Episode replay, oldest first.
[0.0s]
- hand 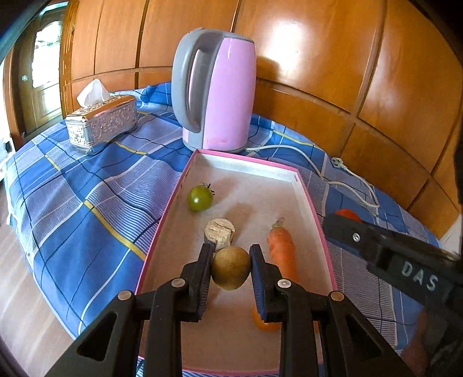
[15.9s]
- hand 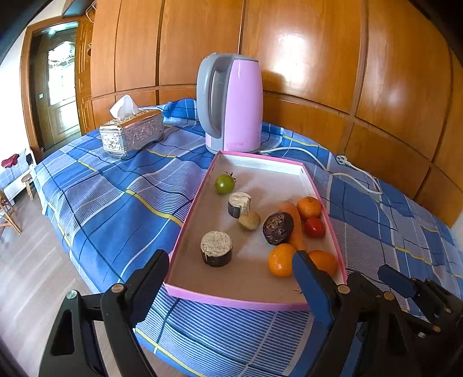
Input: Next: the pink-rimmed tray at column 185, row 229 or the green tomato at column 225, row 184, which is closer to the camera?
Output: the pink-rimmed tray
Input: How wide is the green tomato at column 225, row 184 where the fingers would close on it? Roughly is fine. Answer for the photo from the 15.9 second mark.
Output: about 0.03 m
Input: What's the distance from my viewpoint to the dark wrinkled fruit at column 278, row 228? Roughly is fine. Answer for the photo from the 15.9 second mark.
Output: about 0.20 m
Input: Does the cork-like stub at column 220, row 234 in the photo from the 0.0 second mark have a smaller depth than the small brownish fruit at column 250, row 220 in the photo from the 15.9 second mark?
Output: yes
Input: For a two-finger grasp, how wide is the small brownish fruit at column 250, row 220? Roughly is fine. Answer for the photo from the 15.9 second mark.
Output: about 0.03 m
